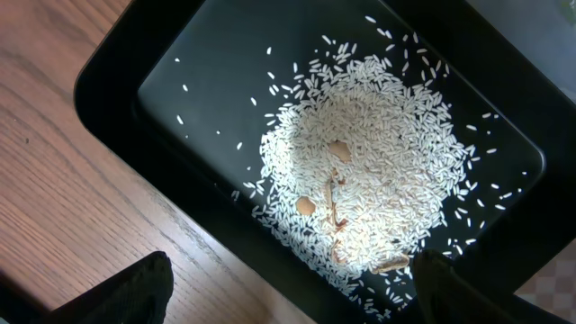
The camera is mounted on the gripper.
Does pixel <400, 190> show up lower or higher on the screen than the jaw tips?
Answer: higher
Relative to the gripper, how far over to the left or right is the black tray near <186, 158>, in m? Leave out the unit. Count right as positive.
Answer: -0.073
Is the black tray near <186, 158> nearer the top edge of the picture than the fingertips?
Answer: yes
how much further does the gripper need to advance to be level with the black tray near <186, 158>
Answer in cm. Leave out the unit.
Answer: 11.6
